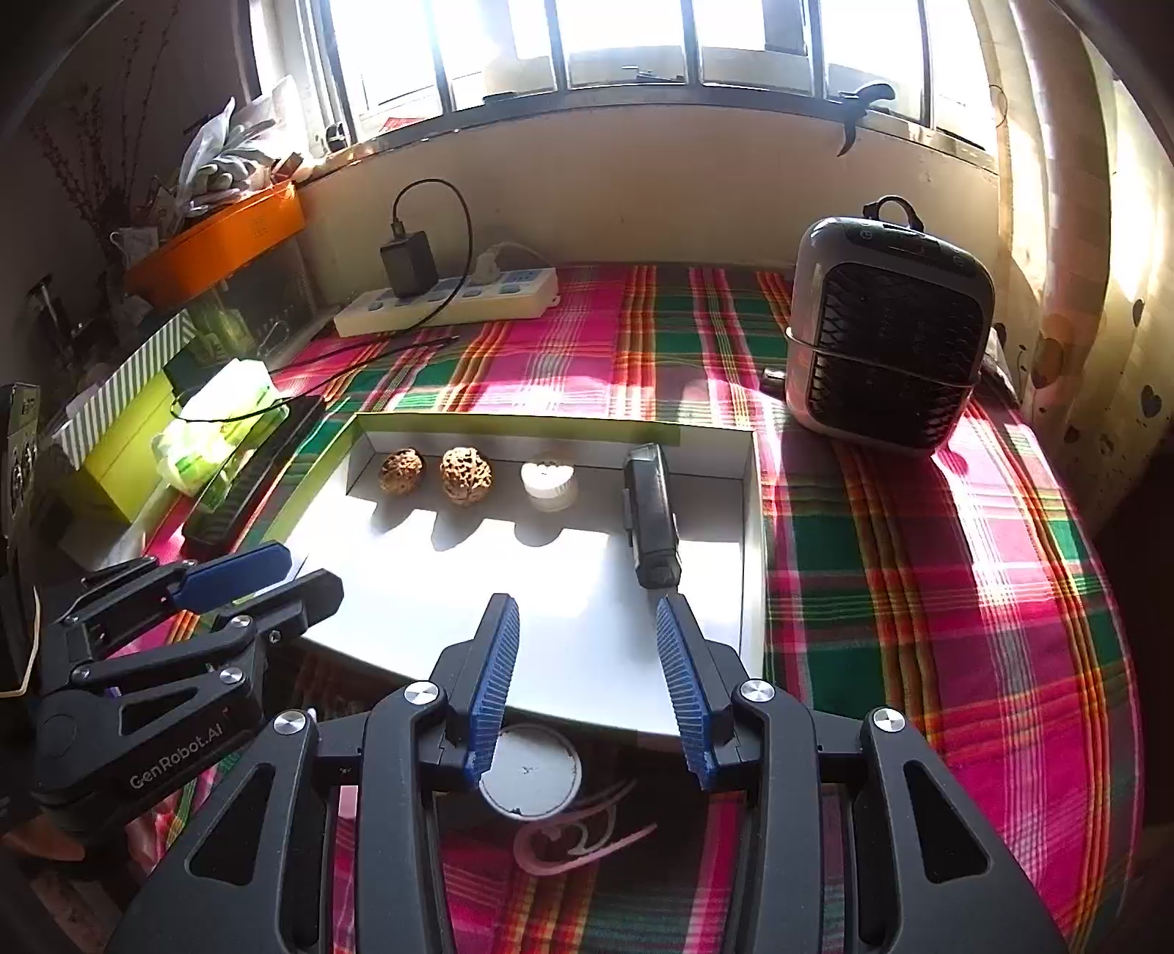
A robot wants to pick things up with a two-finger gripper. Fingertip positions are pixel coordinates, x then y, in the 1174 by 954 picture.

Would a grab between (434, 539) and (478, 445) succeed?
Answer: No

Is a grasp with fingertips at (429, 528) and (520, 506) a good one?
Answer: No

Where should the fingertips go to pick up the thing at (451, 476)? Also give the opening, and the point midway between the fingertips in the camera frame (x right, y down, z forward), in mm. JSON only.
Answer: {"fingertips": [[437, 492], [510, 486]], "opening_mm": 42, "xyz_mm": [-61, -1, 244]}

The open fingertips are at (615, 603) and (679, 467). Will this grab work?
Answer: No

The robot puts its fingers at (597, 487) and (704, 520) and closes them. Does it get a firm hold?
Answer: Yes

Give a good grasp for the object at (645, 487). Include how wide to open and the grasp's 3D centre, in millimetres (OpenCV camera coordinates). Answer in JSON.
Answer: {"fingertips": [[602, 531], [693, 523]], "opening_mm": 44, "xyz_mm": [31, 17, 213]}

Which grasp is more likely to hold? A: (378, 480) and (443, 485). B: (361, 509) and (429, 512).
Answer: A

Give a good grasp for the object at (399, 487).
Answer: [[375, 484], [443, 486]]

